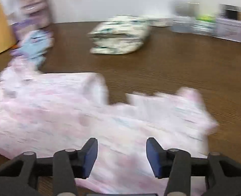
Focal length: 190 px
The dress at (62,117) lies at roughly 32.3 centimetres from the camera.
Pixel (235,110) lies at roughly 28.4 centimetres from the camera.
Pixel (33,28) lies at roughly 77.6 centimetres from the camera.
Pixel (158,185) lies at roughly 20.6 centimetres from the camera.
